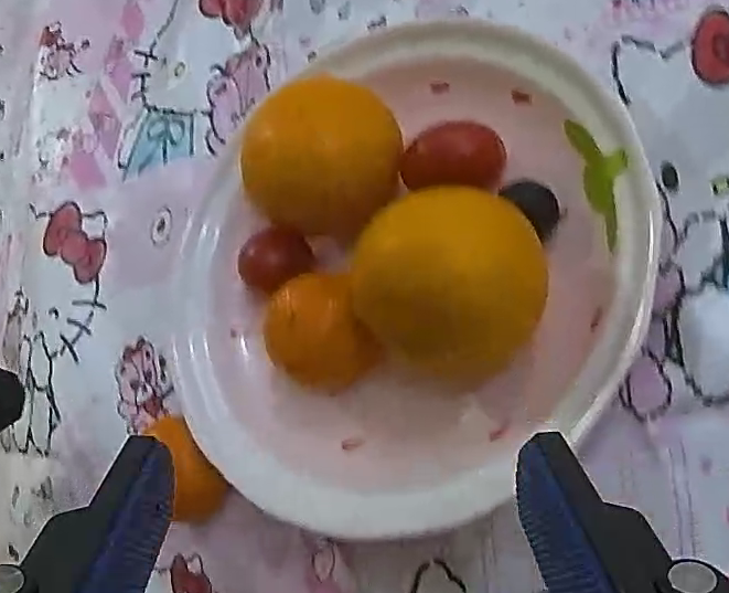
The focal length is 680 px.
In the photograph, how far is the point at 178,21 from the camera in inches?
14.17

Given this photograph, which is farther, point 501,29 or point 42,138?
point 42,138

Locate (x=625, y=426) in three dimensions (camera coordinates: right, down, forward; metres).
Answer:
(0.079, 0.040, 0.193)

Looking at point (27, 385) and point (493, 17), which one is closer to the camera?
point (493, 17)

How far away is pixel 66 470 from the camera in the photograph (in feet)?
0.984

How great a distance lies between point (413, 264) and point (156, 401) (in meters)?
0.165

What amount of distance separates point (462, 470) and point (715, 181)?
12.4 centimetres

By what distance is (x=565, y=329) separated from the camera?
0.215 meters

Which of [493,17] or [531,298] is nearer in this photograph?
[531,298]

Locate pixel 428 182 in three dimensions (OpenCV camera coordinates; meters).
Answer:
(0.023, -0.041, 0.242)

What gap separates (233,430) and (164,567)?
0.081 metres

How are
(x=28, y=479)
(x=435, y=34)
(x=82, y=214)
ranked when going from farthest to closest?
(x=82, y=214) > (x=28, y=479) > (x=435, y=34)

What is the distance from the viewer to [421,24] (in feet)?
0.854

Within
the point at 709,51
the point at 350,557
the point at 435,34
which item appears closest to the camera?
the point at 709,51

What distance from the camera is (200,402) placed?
26.3 cm

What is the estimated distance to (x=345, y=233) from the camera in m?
0.262

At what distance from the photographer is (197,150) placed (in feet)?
1.053

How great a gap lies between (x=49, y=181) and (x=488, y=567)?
30.2 cm

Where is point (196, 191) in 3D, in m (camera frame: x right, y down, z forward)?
(-0.079, -0.049, 0.311)

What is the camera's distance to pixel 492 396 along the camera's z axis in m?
0.226

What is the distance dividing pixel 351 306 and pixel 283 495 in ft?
0.232

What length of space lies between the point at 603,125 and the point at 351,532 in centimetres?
15.6

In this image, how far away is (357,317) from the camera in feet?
0.783
